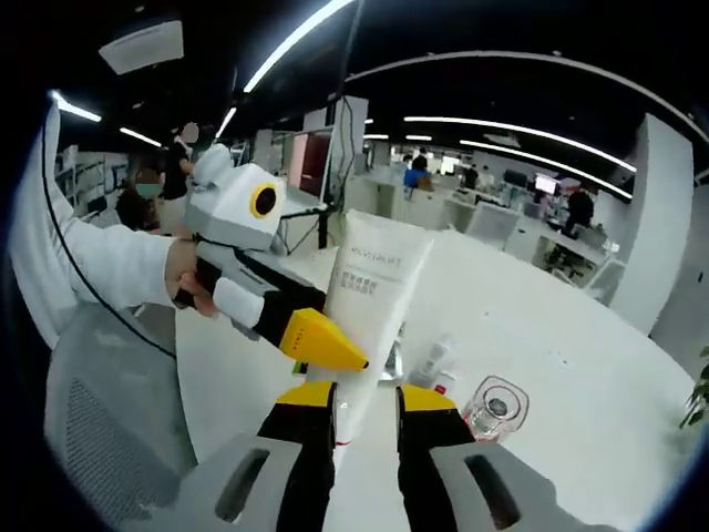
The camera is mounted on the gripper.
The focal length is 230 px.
1. For this image, determine the depth of the spot at x=398, y=217. Measure in cm.
322.2
2. For this image, determine the depth of the spot at x=268, y=234. Measure in cm.
18.5
3. For this image, determine the depth of the spot at x=195, y=354. Measure in cm.
28.8
